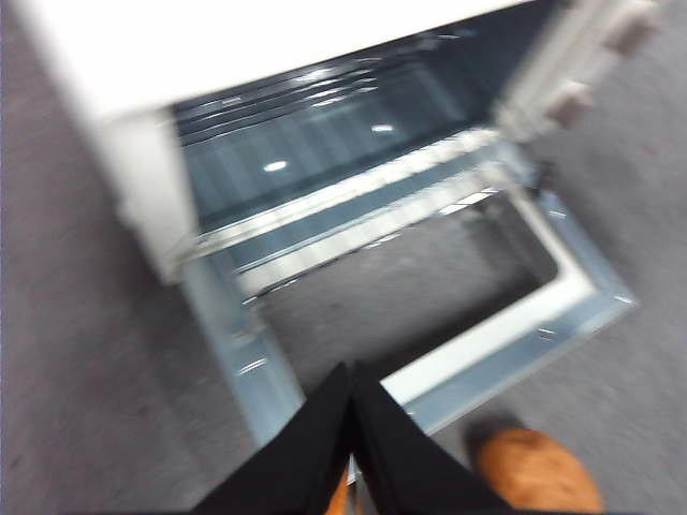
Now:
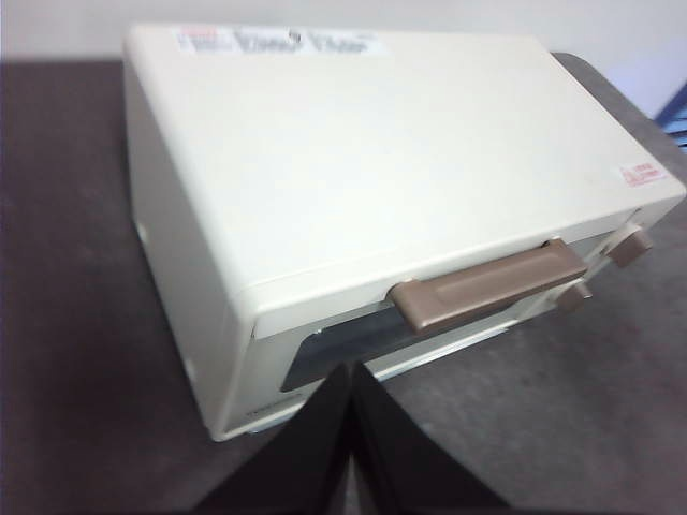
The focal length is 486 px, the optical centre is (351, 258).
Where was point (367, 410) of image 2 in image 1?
on the gripper
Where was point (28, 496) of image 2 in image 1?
out of view
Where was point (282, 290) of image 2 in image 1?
[119, 89]
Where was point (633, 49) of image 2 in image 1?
out of view
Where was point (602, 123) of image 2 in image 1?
out of view
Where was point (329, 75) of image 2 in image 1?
out of view
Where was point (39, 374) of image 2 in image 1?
out of view
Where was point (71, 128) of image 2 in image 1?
out of view
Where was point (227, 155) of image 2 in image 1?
out of view
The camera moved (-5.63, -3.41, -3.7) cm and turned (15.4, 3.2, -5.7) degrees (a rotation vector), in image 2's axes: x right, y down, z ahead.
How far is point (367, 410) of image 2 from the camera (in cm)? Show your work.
In image 1: it moves with the camera, so can't triangulate
Estimated depth: about 9.3 cm
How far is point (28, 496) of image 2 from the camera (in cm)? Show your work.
In image 1: out of view, so can't triangulate
Estimated depth: about 31.0 cm
